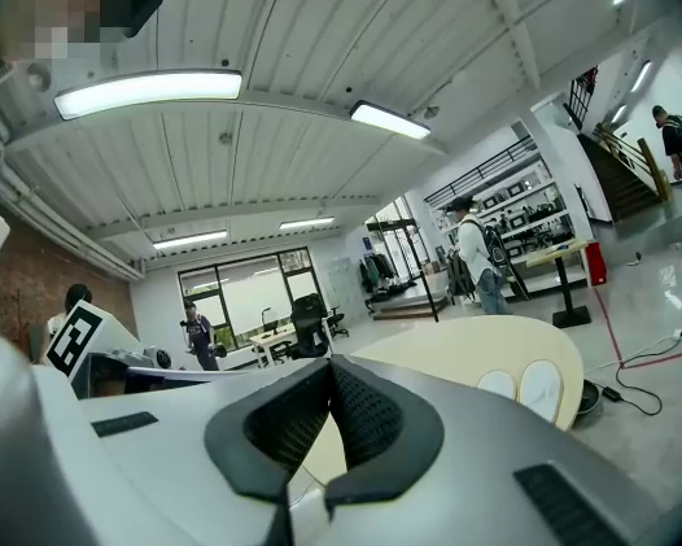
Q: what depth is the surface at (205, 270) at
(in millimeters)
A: 4489 mm
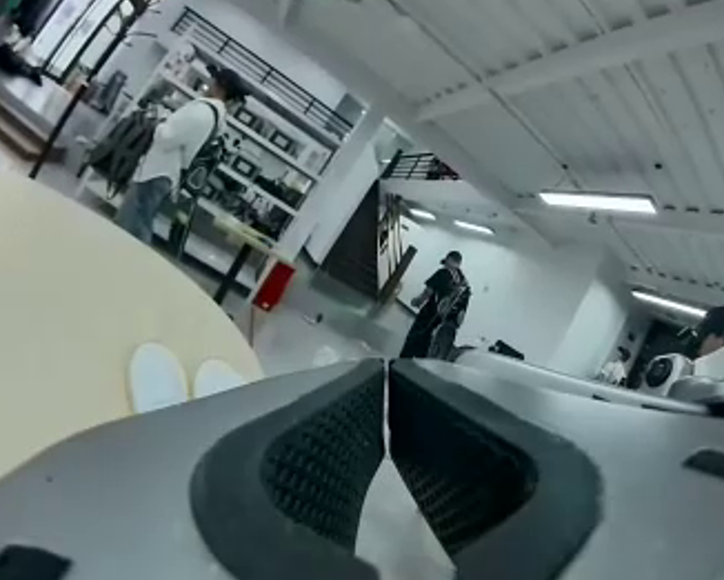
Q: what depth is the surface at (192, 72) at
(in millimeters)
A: 2898 mm
